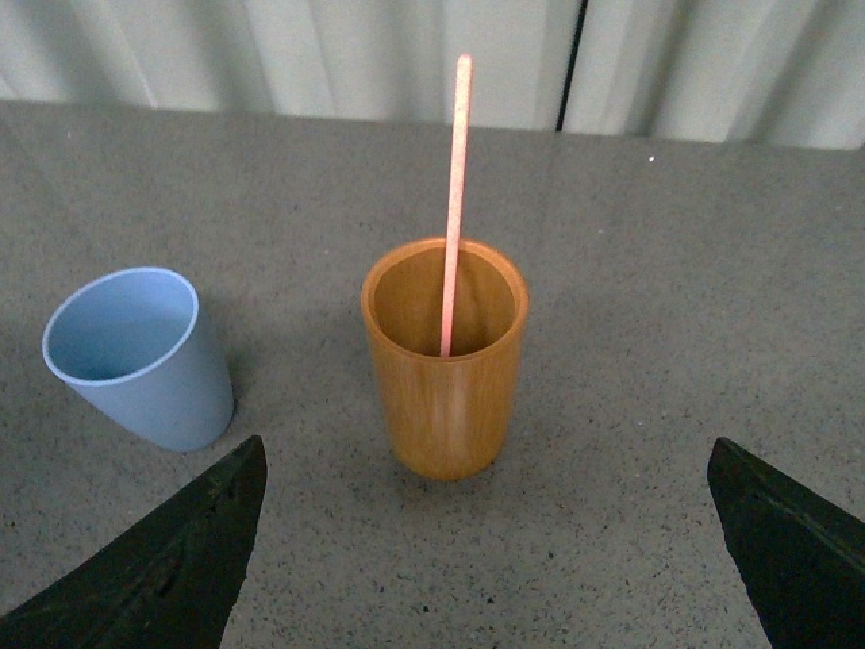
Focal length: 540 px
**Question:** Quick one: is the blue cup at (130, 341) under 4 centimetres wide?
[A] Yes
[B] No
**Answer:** B

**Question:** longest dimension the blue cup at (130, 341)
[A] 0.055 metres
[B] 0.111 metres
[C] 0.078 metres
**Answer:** B

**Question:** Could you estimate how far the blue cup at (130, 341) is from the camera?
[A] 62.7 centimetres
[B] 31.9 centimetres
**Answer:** B

